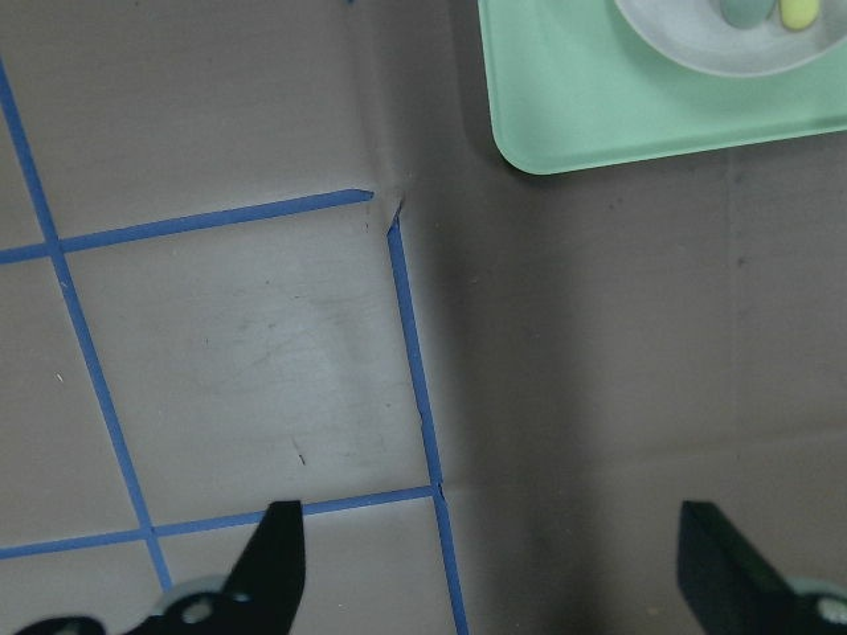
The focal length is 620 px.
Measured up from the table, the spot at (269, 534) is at 13.1 inches.
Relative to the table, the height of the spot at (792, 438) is 0.0 inches.
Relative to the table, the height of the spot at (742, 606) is 13.8 inches.
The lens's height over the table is 17.2 inches.
